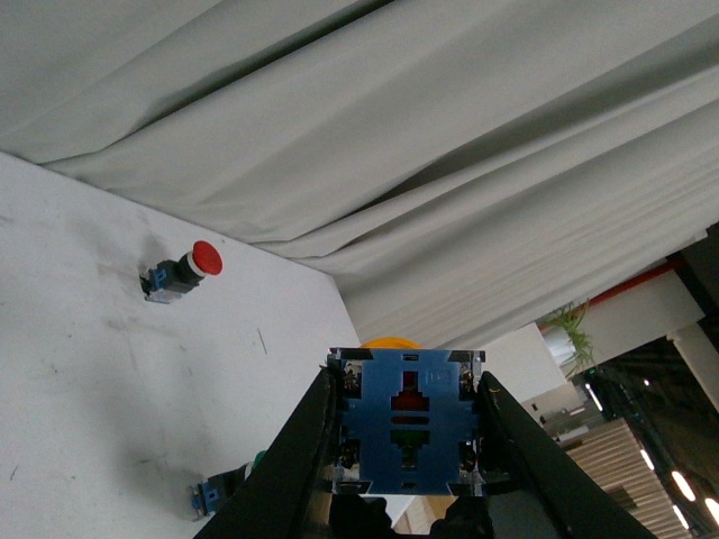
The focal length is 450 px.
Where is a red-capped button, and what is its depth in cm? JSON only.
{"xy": [206, 257], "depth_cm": 43.5}
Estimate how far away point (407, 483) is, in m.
0.09
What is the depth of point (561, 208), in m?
0.88
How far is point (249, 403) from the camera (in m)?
0.52
